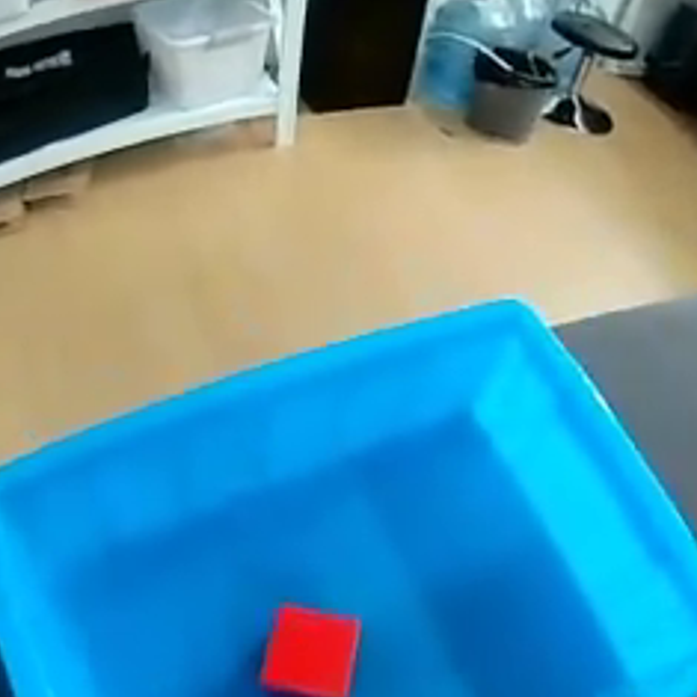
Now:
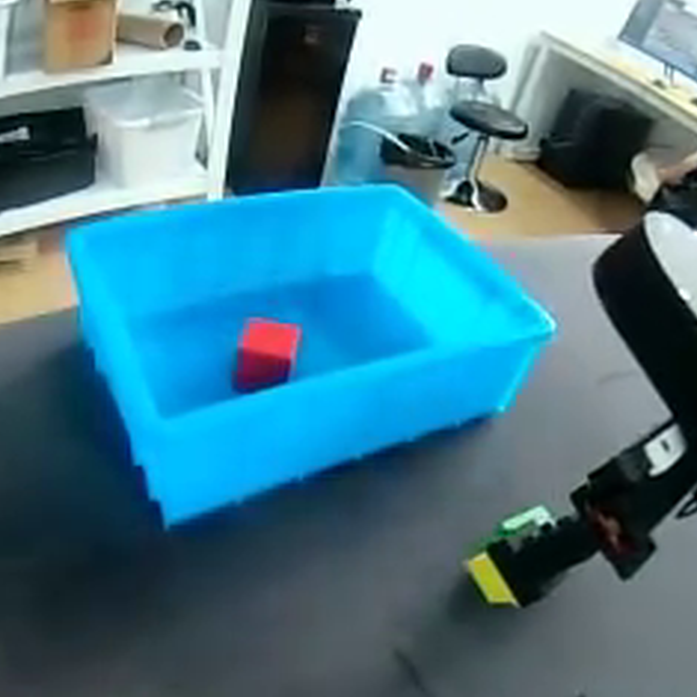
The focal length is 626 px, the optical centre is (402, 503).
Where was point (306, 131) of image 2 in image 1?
[390, 41]
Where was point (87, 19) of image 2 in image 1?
out of view
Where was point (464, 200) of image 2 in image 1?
[565, 119]
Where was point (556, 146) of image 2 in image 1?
[664, 65]
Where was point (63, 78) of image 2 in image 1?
[102, 0]
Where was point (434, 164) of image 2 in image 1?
[534, 84]
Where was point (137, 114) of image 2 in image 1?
[194, 30]
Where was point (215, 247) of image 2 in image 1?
[227, 447]
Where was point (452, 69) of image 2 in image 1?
out of view
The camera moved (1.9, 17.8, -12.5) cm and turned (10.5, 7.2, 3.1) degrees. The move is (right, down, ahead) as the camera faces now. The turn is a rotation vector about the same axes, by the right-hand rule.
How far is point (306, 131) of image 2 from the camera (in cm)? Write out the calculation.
Same point in image 1: (390, 41)
Lens distortion: too large to triangulate
Depth by eye: about 175.8 cm
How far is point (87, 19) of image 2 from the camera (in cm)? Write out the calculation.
Same point in image 1: out of view, so can't triangulate
Depth by eye: about 96.2 cm
